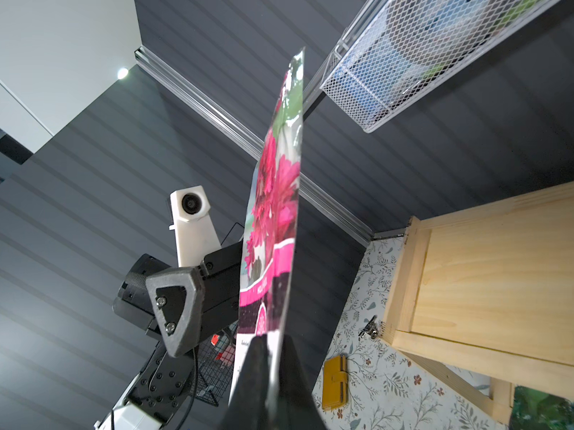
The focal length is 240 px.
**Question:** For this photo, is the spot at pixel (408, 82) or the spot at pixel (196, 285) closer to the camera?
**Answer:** The spot at pixel (196, 285)

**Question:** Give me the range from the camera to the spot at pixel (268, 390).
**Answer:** 6.8 cm

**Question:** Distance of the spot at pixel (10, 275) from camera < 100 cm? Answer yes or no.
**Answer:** Yes

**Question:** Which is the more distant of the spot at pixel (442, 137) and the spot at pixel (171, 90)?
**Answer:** The spot at pixel (171, 90)

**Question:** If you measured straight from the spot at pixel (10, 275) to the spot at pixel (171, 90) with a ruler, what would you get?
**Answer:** 59.3 cm

